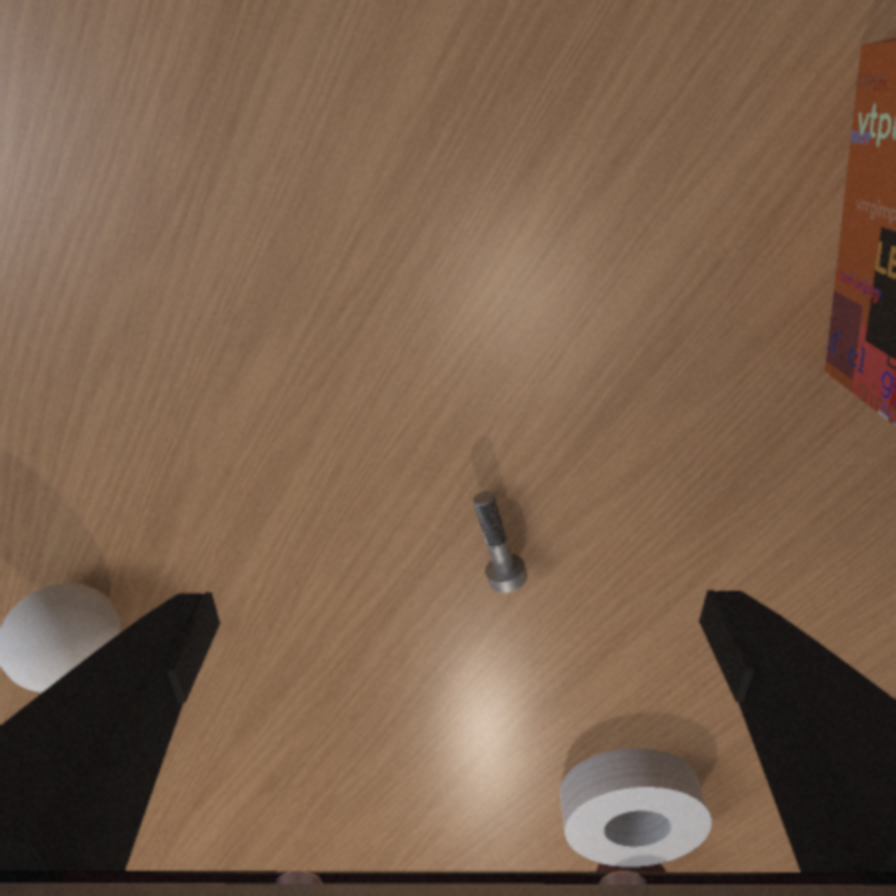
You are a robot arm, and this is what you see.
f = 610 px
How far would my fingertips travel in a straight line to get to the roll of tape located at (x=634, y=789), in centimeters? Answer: Approximately 21.7 centimeters.
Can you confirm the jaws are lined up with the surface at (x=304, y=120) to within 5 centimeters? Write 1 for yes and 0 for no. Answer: 0
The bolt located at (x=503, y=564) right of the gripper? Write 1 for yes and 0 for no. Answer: 1
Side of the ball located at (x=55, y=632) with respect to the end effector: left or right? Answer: Left.
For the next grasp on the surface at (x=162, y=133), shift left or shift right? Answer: Left.
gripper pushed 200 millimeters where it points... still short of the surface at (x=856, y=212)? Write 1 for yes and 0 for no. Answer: 0
